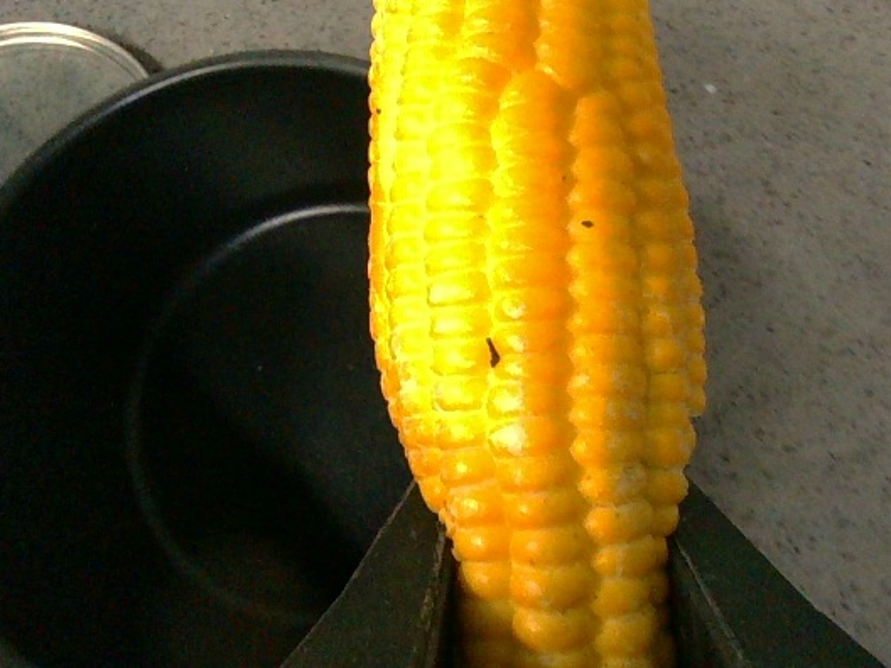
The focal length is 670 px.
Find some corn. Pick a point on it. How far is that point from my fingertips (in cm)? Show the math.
Where the fingertips would meet: at (541, 450), depth ~ 10.0 cm
Corn: at (539, 324), depth ~ 7.3 cm
Ahead = object depth - fingertip depth = 7.3 - 10.0 = -2.7 cm
Right of the fingertips ~ -0.2 cm
Down from the fingertips ~ -2.0 cm
Straight-line distance = sqrt(ahead**2 + right**2 + down**2) = sqrt((-2.7)**2 + (-0.2)**2 + (-2.0)**2) = 3.4 cm
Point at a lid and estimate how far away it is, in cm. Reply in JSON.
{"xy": [27, 76], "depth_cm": 29.6}
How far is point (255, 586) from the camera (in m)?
0.21
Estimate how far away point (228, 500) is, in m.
0.22
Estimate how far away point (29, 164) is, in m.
0.18
